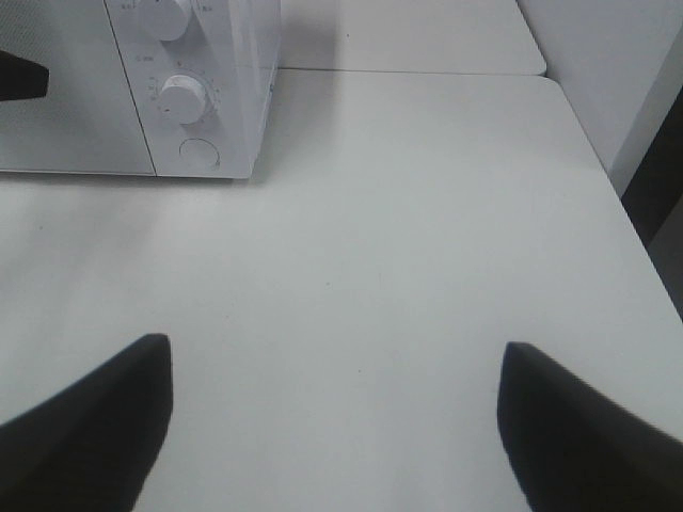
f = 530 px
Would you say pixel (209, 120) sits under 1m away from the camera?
Yes
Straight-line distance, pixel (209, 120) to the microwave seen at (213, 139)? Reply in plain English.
0.021m or so.
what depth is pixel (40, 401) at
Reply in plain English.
Depth: 0.370m.
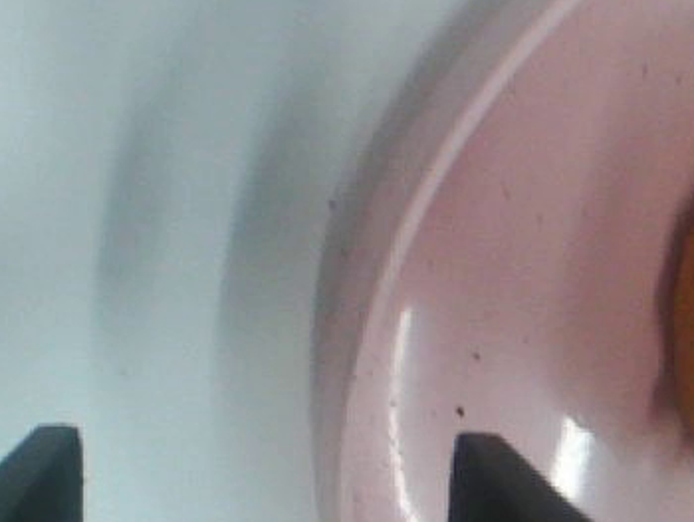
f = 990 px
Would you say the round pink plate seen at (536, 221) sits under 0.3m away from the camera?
Yes
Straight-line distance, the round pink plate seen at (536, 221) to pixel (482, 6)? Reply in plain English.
0.043m or so.
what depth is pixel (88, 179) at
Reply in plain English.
Depth: 0.160m.
